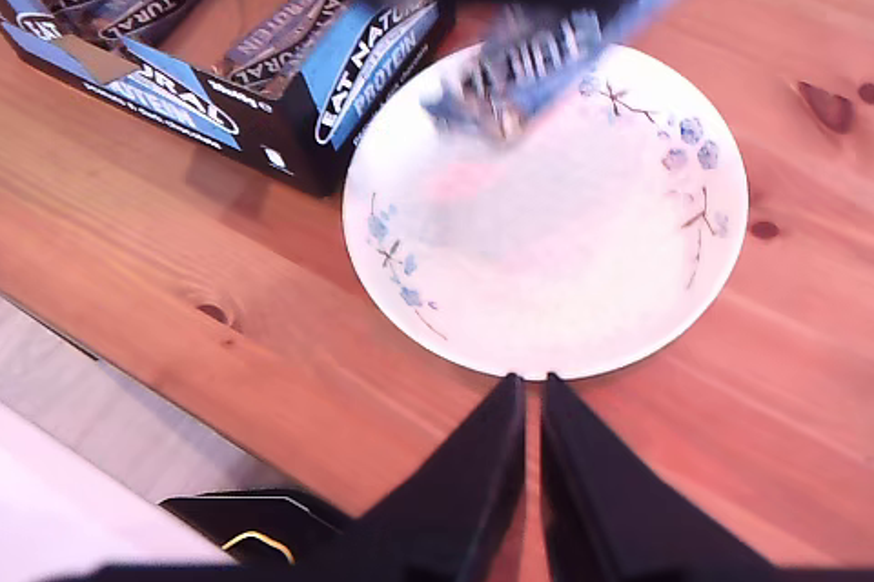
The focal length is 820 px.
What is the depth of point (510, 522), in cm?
10.7
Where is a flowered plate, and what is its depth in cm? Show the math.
Position in the image: (569, 250)
Endpoints: (344, 216), (745, 211)
Size in the image = √((745 − 344)² + (216 − 211)²) = 401 px
Physical size ≈ 19.0 cm
Distance from the camera = focal length × physical size ÷ size in the image = 820 × 19.0 ÷ 401 = 38.9 cm
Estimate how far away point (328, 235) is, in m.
0.429
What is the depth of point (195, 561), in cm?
33.7
